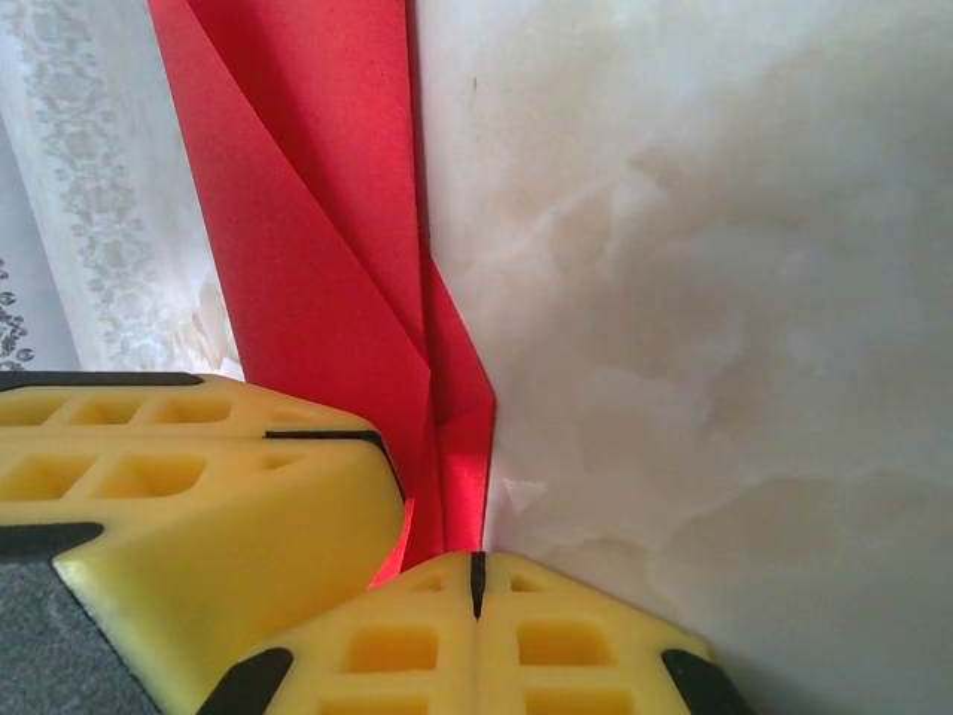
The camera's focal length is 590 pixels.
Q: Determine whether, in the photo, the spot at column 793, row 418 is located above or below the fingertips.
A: The spot at column 793, row 418 appears above the fingertips in the photo.
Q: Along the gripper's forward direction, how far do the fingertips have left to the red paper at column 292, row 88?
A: The red paper at column 292, row 88: 34mm.
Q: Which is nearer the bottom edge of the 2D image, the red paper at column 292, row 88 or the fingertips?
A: The fingertips are closer to the bottom edge than the red paper at column 292, row 88.
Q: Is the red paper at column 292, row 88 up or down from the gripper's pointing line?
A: It's up in the gripper's frame.
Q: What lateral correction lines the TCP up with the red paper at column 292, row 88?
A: 30mm left.
